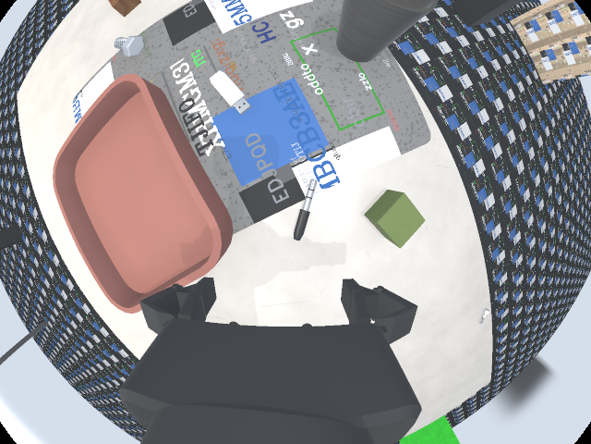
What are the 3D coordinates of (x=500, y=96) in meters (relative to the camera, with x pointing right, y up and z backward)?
(1.344, 0.822, -0.841)

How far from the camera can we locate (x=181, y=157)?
16.1cm

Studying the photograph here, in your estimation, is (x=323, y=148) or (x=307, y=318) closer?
(x=323, y=148)

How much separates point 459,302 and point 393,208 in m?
0.213

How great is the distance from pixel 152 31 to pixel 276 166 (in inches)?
9.54

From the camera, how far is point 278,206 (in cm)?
21.0

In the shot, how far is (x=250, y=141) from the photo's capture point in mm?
196

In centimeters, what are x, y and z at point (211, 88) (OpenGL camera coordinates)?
(-8.3, 13.3, -18.2)

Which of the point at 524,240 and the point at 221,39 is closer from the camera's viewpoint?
the point at 221,39

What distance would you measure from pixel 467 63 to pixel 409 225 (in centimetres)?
148.0

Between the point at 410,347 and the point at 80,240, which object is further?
the point at 410,347

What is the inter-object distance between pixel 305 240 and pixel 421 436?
2.780m

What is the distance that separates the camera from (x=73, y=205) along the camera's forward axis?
0.589 feet

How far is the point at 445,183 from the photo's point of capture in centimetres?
20.9

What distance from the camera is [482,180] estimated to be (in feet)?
3.154

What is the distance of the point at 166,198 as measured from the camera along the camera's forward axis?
202mm

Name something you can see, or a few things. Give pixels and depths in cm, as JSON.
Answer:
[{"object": "cup", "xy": [376, 25], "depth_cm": 10.8}, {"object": "USB stick", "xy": [230, 92], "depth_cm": 17.7}, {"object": "block", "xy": [395, 216], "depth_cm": 17.9}, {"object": "plug", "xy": [305, 212], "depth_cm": 20.2}, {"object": "tray", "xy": [138, 196], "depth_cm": 20.0}, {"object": "bolt", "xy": [129, 44], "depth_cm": 14.1}]

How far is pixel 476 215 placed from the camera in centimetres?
100.6
